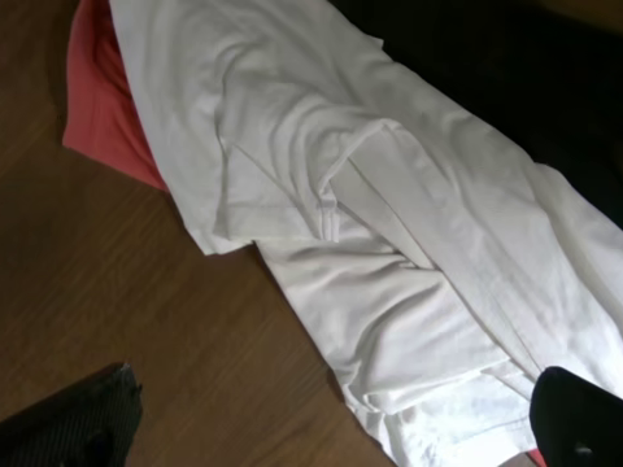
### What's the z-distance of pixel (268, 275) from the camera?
About 304 millimeters

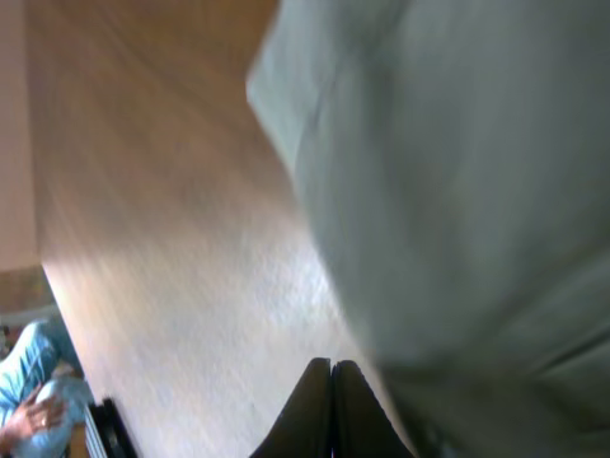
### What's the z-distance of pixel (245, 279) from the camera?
About 186 millimeters

